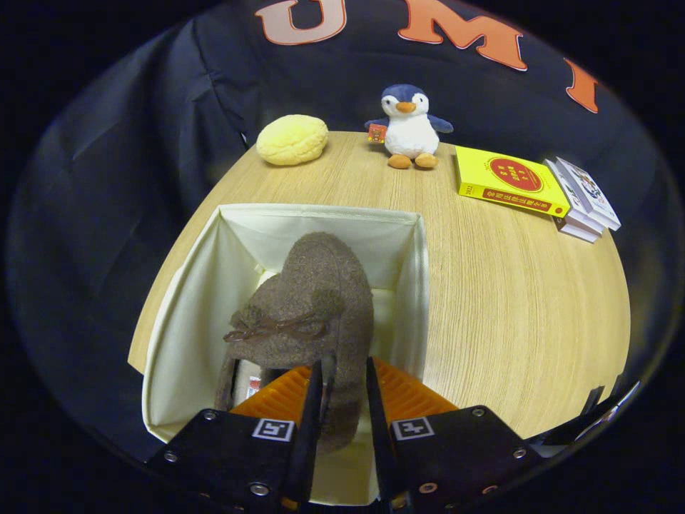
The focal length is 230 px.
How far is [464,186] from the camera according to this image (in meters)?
0.398

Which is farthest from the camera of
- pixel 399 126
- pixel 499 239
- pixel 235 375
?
pixel 399 126

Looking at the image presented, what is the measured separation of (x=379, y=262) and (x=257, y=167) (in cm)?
46.3

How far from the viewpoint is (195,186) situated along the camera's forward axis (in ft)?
2.624

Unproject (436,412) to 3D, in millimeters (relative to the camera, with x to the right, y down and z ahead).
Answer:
(39, 73, 71)

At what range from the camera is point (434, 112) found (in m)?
0.501

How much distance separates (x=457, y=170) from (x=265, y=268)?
1.521 ft

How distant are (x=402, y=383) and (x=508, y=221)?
1.434ft

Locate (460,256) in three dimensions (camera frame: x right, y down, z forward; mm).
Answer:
(192, -2, 347)

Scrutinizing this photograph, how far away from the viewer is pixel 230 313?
248 millimetres

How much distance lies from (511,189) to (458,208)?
0.130 m

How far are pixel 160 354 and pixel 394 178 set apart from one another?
0.504m

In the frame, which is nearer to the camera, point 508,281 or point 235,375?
point 235,375

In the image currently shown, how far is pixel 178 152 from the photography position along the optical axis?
65.1 centimetres

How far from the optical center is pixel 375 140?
47.1cm

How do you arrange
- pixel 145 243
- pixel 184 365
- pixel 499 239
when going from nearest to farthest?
pixel 184 365
pixel 499 239
pixel 145 243

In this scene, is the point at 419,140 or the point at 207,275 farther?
the point at 419,140

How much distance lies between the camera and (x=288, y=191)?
1.515 ft

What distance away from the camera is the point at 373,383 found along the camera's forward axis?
0.105 m

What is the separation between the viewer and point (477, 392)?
22.3cm

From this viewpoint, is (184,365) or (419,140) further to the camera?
(419,140)

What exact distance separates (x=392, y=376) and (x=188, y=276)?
0.195 metres

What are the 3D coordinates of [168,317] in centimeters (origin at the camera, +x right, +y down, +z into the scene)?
(-15.2, 5.8, 15.7)
